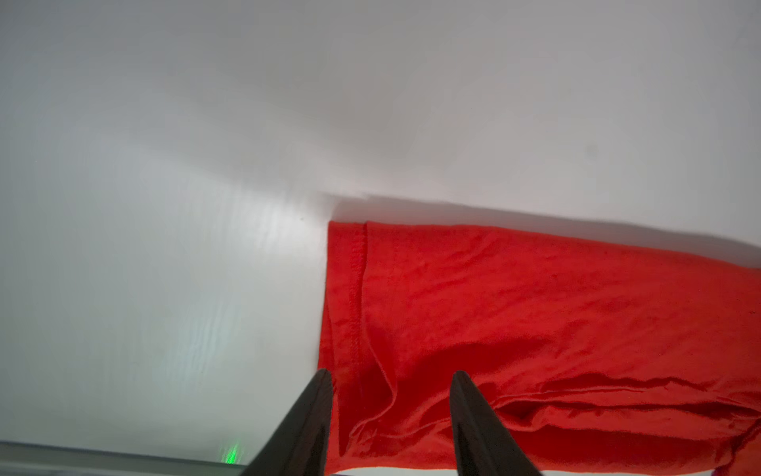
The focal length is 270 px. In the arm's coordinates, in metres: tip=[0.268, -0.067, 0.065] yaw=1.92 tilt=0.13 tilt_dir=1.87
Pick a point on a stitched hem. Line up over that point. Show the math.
Stitched hem: pixel (354, 288)
Where the gripper would land: (368, 285)
Offset right in the image ≈ -0.008 m
Offset up in the image ≈ -0.001 m
Image right, in the arm's axes = (cos(yaw), sin(yaw)) = (cos(1.92), sin(1.92)) = (-0.342, 0.940)
Image up, in the arm's axes = (-sin(yaw), cos(yaw)) = (-0.940, -0.342)
Move = offset right × image right + offset up × image up = -0.008 × (-0.342, 0.940) + (-0.001) × (-0.940, -0.342) = (0.004, -0.007) m
New position = tip + move = (0.268, -0.067) + (0.004, -0.007) = (0.272, -0.074) m
Length of the move = √(0.004² + (-0.007)²) = 0.008 m
Already lined up (within 0.02 m)? 0.008 < 0.02, so yes
